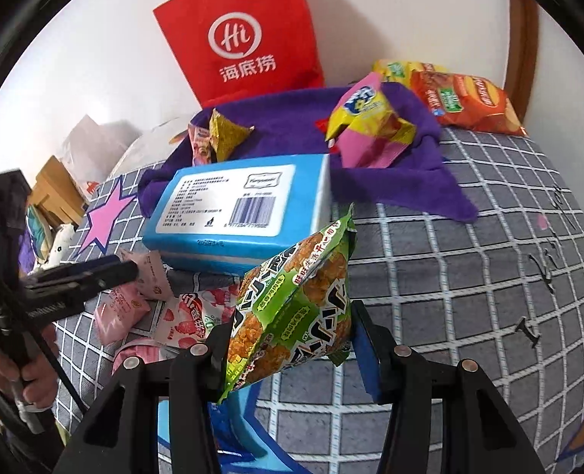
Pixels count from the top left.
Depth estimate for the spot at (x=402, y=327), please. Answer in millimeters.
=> ~146 millimeters
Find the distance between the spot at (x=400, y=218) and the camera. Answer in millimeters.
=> ~196 millimeters
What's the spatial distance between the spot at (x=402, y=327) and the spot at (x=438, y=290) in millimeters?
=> ~41 millimeters
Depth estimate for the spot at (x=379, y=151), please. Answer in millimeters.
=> ~217 millimeters
